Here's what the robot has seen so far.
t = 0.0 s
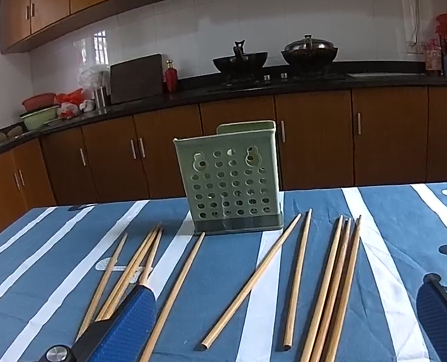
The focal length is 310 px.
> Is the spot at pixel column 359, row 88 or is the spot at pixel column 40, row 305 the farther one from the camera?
the spot at pixel column 359, row 88
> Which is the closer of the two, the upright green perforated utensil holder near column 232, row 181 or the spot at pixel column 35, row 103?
the upright green perforated utensil holder near column 232, row 181
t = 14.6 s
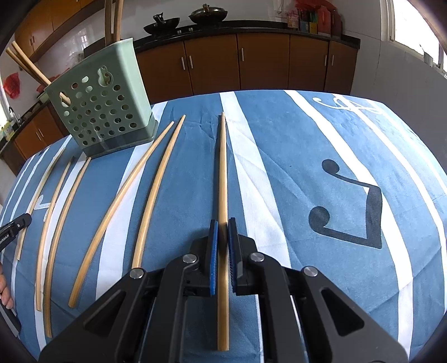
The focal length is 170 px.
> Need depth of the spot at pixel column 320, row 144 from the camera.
0.19 m
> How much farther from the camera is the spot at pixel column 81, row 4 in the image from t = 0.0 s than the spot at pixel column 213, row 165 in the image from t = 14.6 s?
1.49 m
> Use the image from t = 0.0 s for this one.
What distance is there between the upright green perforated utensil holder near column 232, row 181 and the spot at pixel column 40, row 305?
0.31 m
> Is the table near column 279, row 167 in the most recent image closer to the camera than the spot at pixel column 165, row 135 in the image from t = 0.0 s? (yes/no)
yes
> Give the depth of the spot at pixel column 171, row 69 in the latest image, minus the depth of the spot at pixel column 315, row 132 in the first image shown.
-0.44 m
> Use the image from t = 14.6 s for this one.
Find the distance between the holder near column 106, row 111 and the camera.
0.17 m
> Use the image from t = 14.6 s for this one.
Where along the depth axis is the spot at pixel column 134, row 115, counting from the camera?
0.18 m
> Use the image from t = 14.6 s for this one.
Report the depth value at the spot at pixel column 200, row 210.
0.14 m
